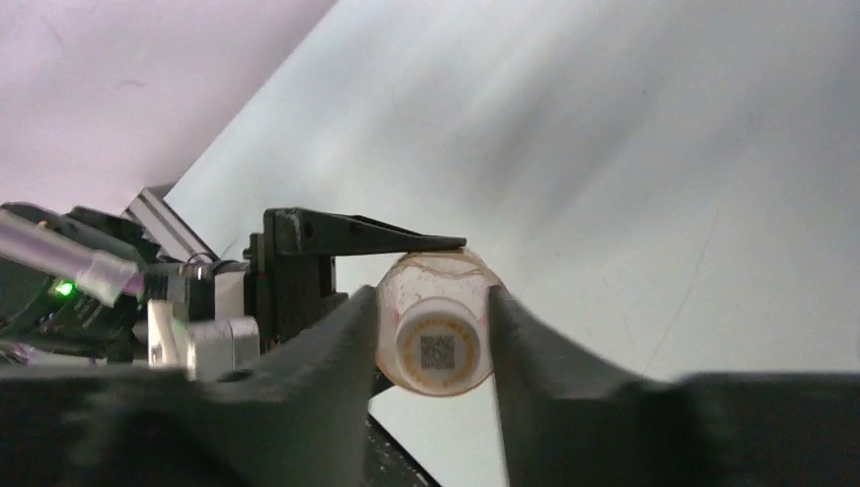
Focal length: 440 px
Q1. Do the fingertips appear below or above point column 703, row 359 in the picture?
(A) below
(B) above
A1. (B)

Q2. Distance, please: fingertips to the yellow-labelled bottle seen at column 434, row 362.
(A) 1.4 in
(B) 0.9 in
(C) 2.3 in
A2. (B)

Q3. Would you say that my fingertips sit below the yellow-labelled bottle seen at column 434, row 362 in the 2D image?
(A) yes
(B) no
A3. (B)

